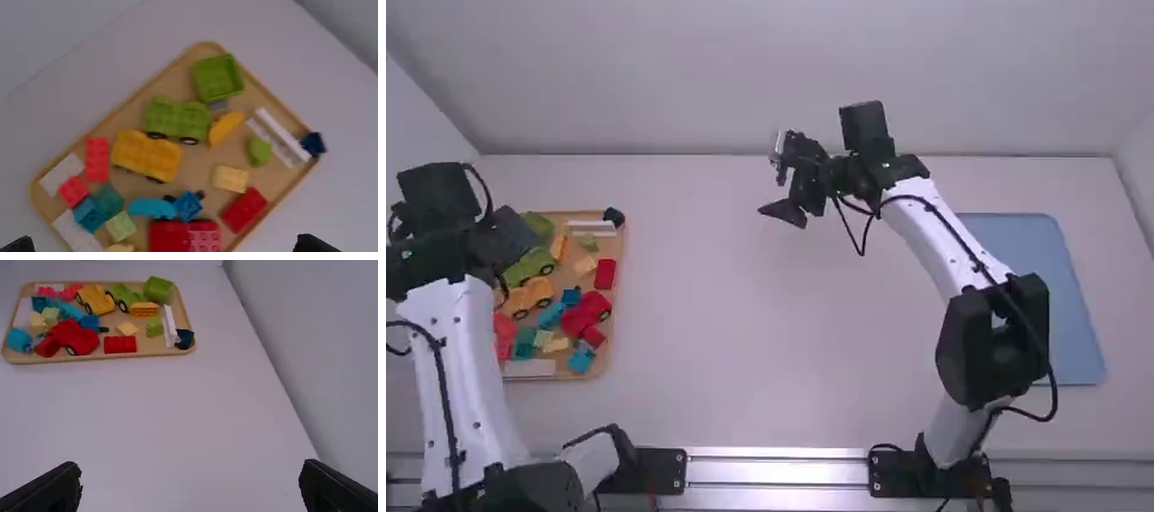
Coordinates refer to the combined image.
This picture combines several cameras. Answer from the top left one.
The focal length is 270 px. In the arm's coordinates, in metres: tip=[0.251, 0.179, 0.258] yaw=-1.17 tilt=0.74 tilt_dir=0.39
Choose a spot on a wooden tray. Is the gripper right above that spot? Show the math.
Wooden tray: at (53, 216)
Spot straight below the gripper: (164, 235)
Error right in the picture ≈ -0.158 m
Error up in the picture ≈ 0.027 m
Picture right, in the arm's axes = (cos(yaw), sin(yaw)) = (cos(-1.17), sin(-1.17)) = (0.390, -0.921)
Picture up, in the arm's axes = (-sin(yaw), cos(yaw)) = (0.921, 0.390)
Move = error right · picture right + error up · picture up = -0.158 · (0.390, -0.921) + 0.027 · (0.921, 0.390) = (-0.037, 0.156) m
Goal = tip + move = (0.251, 0.179) + (-0.037, 0.156) = (0.214, 0.335) m
Length of the move = √((-0.037)² + 0.156²) = 0.160 m
Lined up (within 0.02 m)? 0.160 ≥ 0.02, so no
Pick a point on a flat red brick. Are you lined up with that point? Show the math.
Flat red brick: at (96, 159)
Spot straight below the gripper: (164, 235)
Error right in the picture ≈ -0.099 m
Error up in the picture ≈ 0.106 m
Picture right, in the arm's axes = (cos(yaw), sin(yaw)) = (cos(-1.17), sin(-1.17)) = (0.390, -0.921)
Picture up, in the arm's axes = (-sin(yaw), cos(yaw)) = (0.921, 0.390)
Move = error right · picture right + error up · picture up = -0.099 · (0.390, -0.921) + 0.106 · (0.921, 0.390) = (0.059, 0.133) m
Goal = tip + move = (0.251, 0.179) + (0.059, 0.133) = (0.310, 0.312) m
Length of the move = √(0.059² + 0.133²) = 0.145 m
Lined up (within 0.02 m)? 0.145 ≥ 0.02, so no
